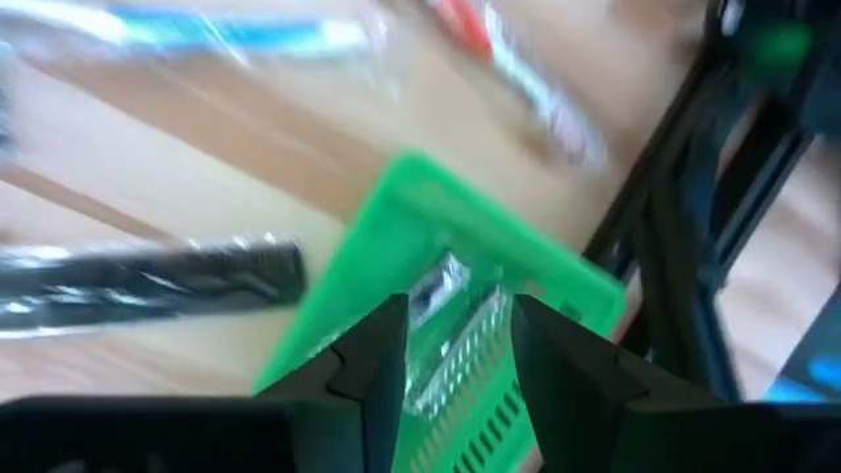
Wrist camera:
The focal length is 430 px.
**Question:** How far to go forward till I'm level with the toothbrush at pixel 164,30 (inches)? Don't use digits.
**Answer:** Three inches

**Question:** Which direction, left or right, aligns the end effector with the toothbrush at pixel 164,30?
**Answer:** Left

